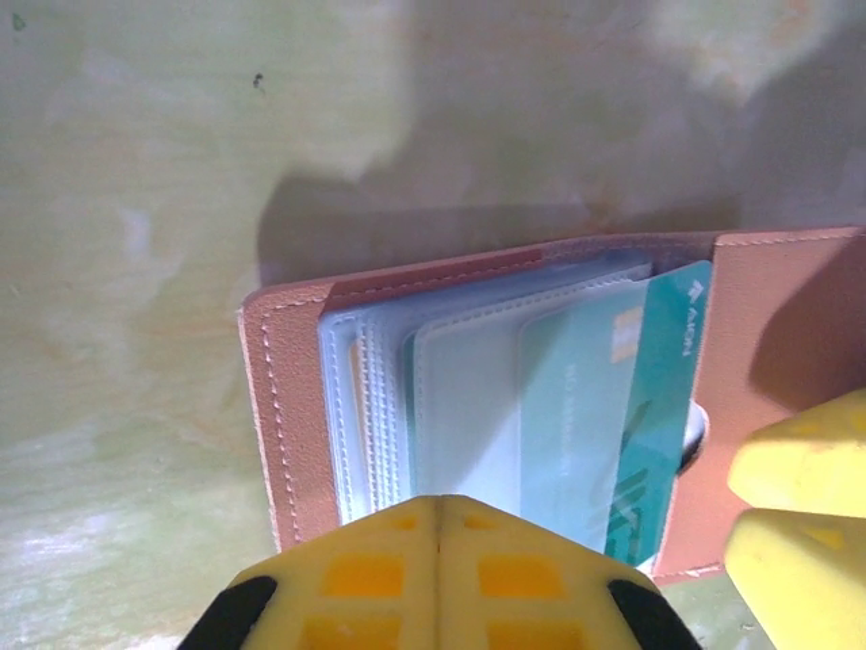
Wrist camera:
<question>up or down in the image to move the gripper away from the teal credit card near (x=609, y=362)?
[a] down
[b] up</question>
<answer>[a]</answer>
<question>Quick check: is the teal credit card near (x=609, y=362) left or right of the hand in the frame?
[a] left
[b] right</question>
<answer>[b]</answer>
<question>Which horizontal direction in the frame leads the teal credit card near (x=609, y=362) to the brown card holder near (x=782, y=351)?
[a] right
[b] left</question>
<answer>[a]</answer>
<question>After a forward step of 0.9 centimetres, would the gripper's fingertips sit short of the teal credit card near (x=609, y=362)?
[a] Yes
[b] No</question>
<answer>[a]</answer>
